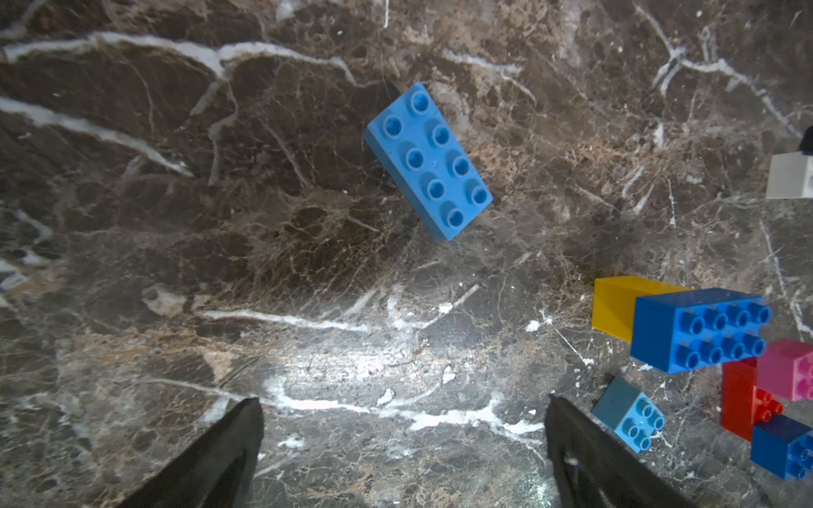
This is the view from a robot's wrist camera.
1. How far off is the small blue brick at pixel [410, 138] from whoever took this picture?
Roughly 13.0 cm.
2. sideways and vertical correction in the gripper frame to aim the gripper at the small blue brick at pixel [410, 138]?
Right: 0.4 cm and up: 7.4 cm.
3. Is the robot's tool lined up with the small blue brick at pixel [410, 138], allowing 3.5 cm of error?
No.
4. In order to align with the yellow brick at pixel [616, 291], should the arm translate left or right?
Right.
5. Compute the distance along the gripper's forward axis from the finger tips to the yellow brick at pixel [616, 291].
Roughly 8.4 cm.
